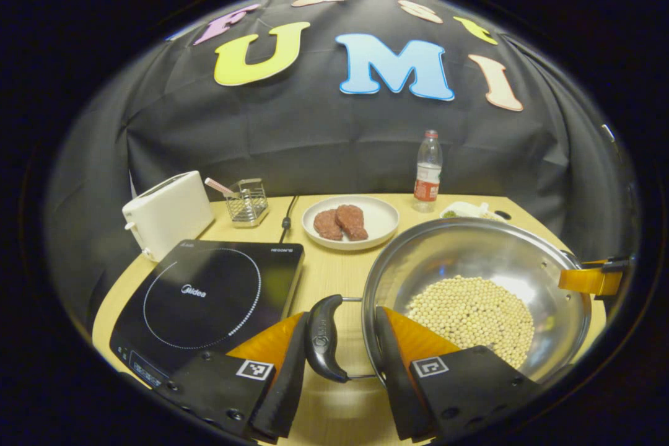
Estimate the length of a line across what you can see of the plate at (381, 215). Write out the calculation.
Physical size ≈ 21.0 cm
Edges: (301, 223), (398, 223)
Size in pixels = 398 - 301 = 97 px
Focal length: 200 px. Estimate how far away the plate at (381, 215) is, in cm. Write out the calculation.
Distance = focal length * physical size / size in pixels = 200 * 21.0 / 97 = 43.3 cm
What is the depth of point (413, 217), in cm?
45.6
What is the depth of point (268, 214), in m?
0.52
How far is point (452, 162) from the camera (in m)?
0.50
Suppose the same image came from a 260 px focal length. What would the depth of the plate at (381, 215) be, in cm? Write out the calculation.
Distance = focal length * physical size / size in pixels = 260 * 21.0 / 97 = 56.3 cm
